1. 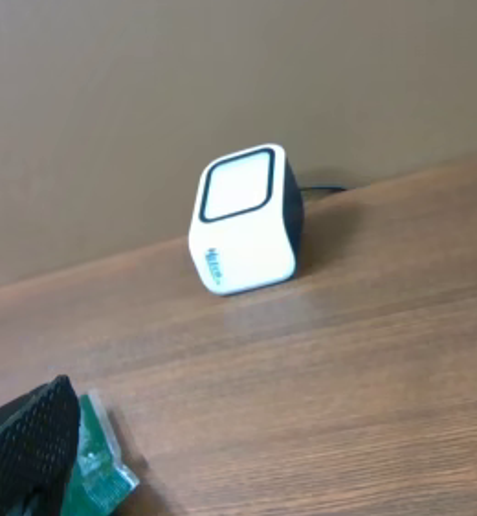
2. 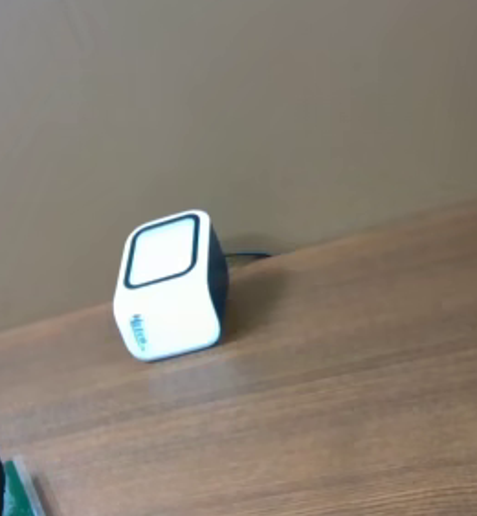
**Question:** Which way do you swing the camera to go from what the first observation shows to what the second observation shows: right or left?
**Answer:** Right.

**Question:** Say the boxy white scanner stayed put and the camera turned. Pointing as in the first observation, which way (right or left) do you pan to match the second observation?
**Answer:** Right.

